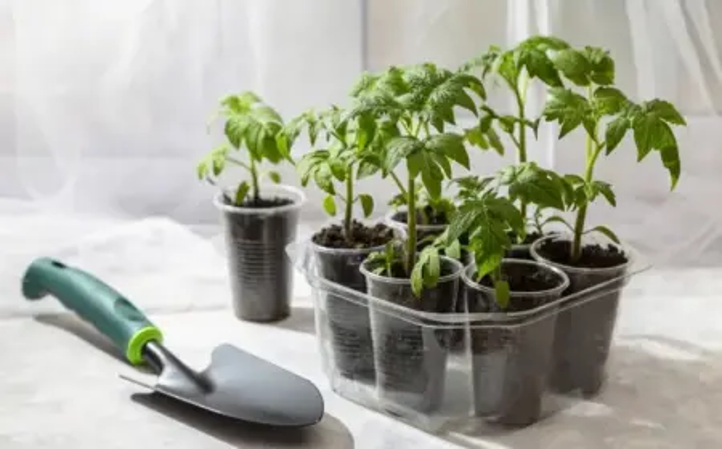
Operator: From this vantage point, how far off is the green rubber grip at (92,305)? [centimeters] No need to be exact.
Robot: 119 centimeters
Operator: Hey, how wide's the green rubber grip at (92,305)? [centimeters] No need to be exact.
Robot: 3 centimeters
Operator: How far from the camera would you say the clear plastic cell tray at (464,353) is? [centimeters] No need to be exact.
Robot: 110 centimeters
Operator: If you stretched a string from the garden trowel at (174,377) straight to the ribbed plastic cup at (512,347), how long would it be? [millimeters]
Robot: 230 millimeters
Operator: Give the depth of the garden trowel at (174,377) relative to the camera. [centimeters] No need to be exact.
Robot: 111 centimeters
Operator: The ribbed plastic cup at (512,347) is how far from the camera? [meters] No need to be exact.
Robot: 1.07 meters
